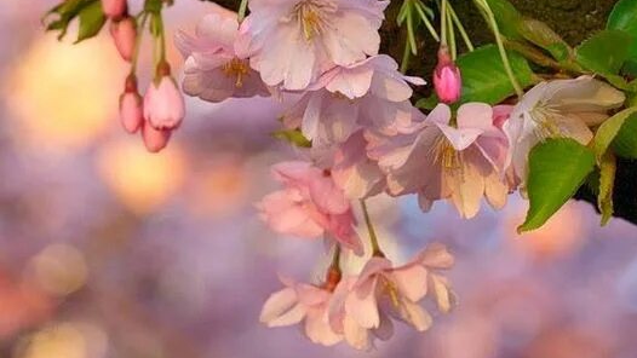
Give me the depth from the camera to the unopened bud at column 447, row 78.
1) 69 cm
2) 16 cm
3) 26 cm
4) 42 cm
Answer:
4) 42 cm
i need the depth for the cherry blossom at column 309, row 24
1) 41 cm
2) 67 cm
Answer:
1) 41 cm
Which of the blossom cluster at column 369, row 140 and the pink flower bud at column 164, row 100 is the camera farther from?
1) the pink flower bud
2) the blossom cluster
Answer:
1) the pink flower bud
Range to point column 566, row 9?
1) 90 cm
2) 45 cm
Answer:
2) 45 cm
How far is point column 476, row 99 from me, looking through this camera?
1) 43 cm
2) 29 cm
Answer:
1) 43 cm
